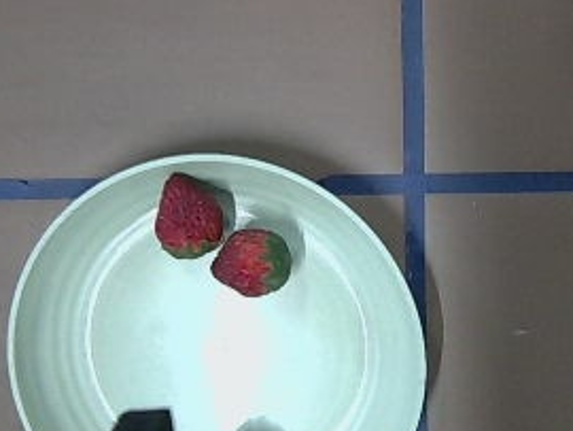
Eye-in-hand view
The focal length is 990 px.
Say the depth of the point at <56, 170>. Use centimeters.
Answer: 49.5 cm.
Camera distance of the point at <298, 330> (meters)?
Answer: 0.485 m.
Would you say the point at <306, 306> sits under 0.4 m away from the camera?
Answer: No.
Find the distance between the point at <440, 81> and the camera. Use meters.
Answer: 0.455 m.
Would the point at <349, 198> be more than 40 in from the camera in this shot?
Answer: No.
